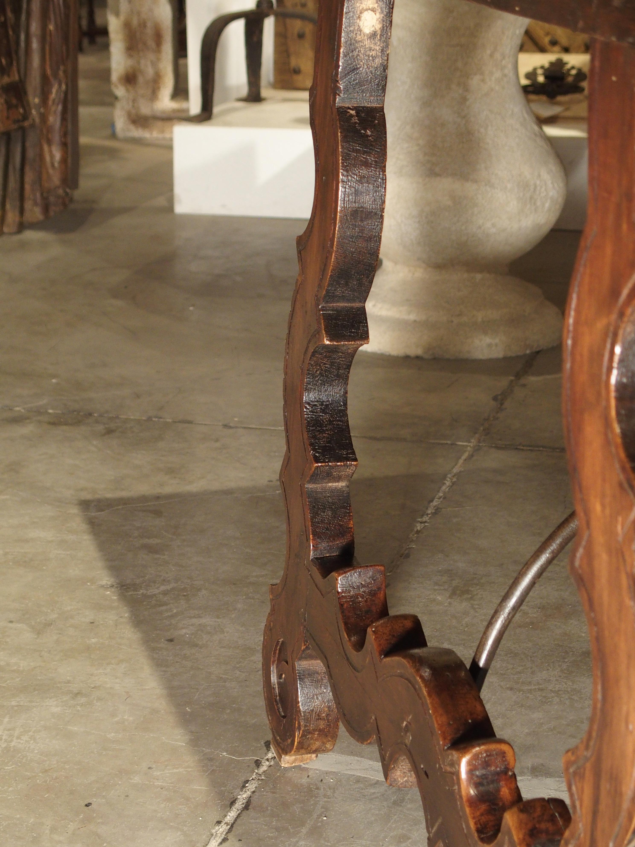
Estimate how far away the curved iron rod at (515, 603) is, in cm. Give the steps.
Endpoints: (573, 511), (472, 677)
Real span ≈ 20.5 cm
Apparent span = √((573 − 472)² + (677 − 511)²) = 194 px
Focal length ≈ 1070 px
Distance = focal length × real span ÷ apparent span = 1070 × 20.5 ÷ 194 = 113.1 cm
